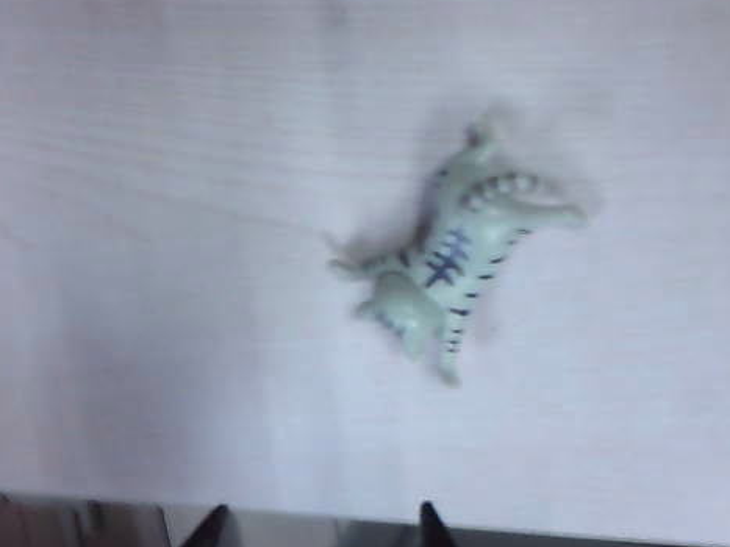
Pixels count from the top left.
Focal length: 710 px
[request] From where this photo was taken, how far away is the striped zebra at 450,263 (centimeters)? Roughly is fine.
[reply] Approximately 16 centimeters
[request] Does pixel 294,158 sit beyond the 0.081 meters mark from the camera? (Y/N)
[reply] Y
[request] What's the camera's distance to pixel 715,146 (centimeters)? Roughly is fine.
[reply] Approximately 15 centimeters
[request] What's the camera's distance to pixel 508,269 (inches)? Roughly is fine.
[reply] Approximately 7 inches
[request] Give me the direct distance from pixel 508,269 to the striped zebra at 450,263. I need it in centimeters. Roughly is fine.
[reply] Approximately 2 centimeters
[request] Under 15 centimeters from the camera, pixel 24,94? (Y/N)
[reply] N
